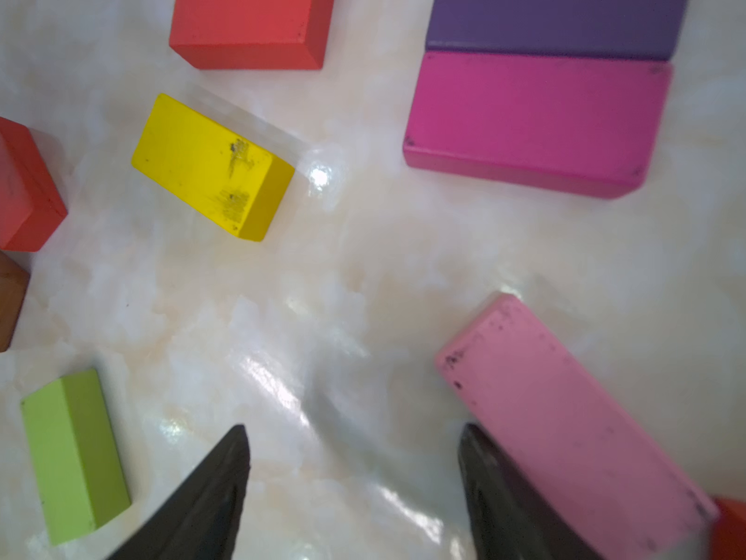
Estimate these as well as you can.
the small red block at pixel (26, 213) above/below tool axis (wrist cam): 44 mm up
the small red block at pixel (26, 213) side relative to gripper (left/right): Left
the pink block at pixel (539, 121) vertical misalignment, end effector frame: 83 mm up
Fingers up or down in cam image for the purple block at pixel (548, 28): Up
forward reach from the jaw tips to the purple block at pixel (548, 28): 38 mm
the pink block at pixel (539, 121) left or right of hand: Right
